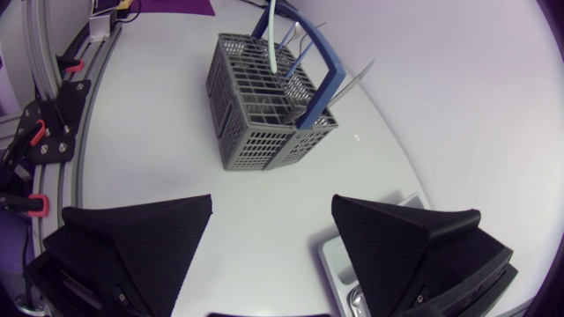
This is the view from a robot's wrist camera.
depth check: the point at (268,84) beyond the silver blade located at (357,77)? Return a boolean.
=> true
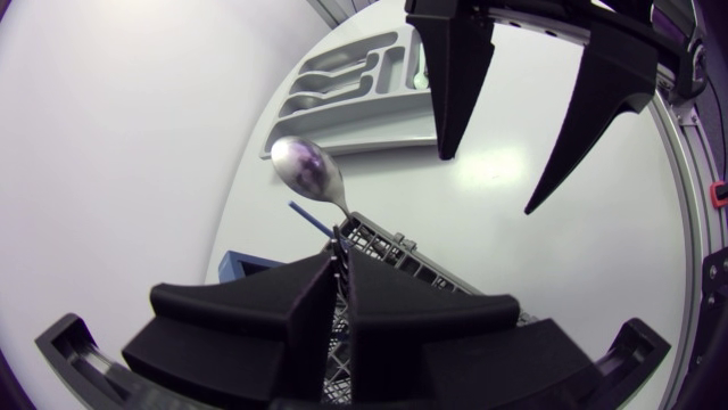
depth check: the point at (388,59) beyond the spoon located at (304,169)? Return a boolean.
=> true
